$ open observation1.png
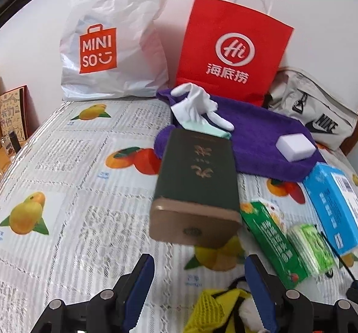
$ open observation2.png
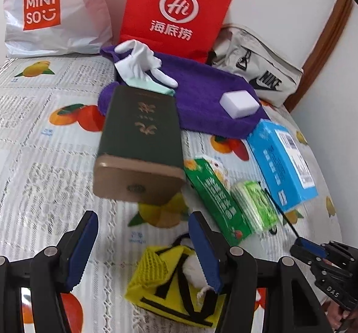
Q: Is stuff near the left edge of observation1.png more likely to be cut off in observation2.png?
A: yes
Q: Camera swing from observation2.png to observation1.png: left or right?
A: left
